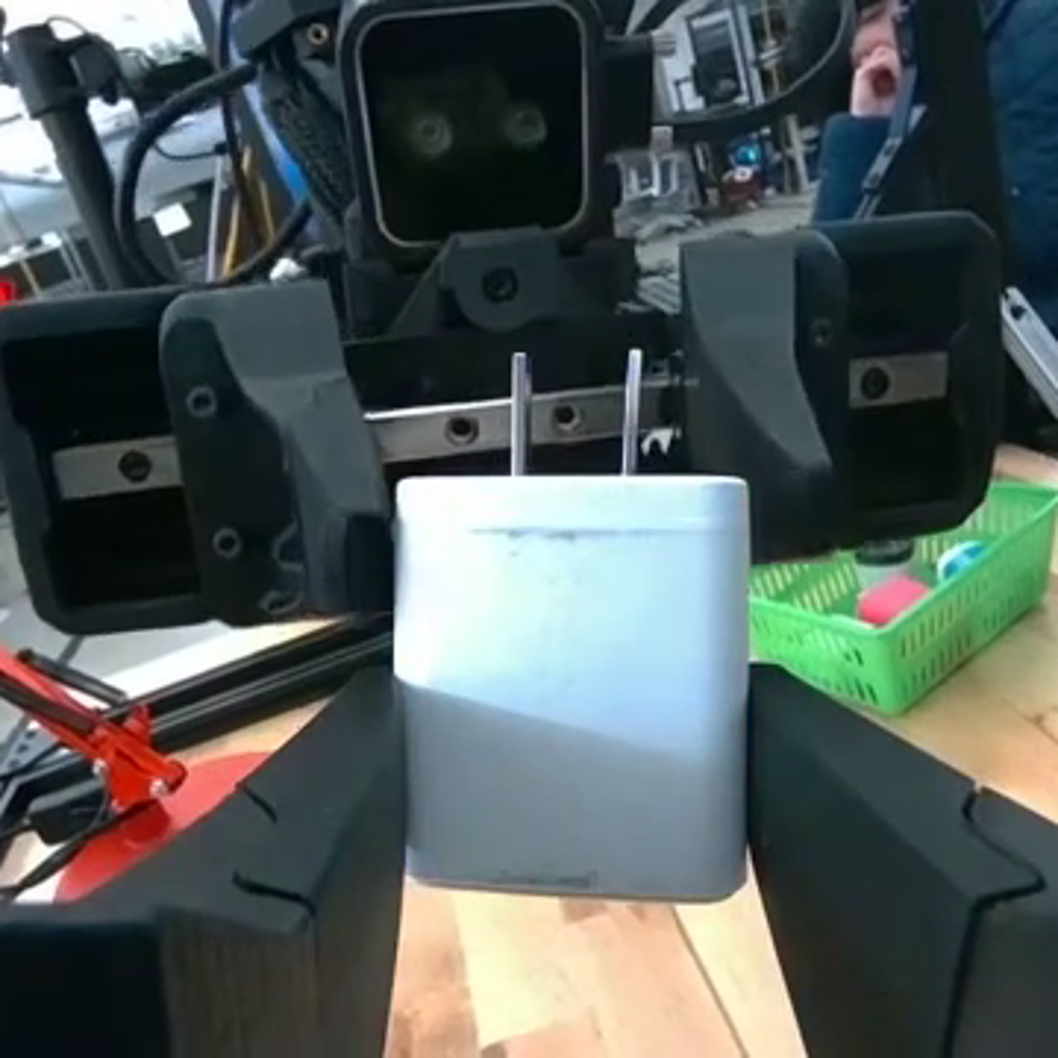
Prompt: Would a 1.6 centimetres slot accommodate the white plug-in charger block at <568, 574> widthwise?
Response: no

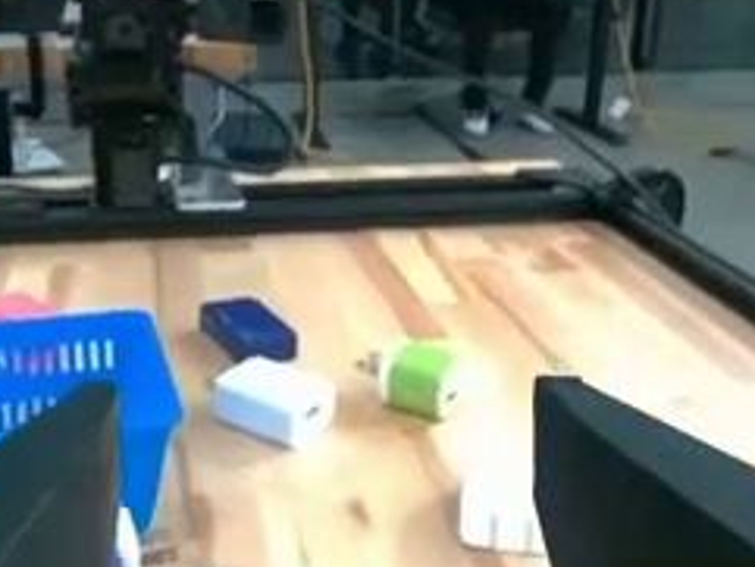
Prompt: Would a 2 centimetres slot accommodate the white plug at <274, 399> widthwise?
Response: no

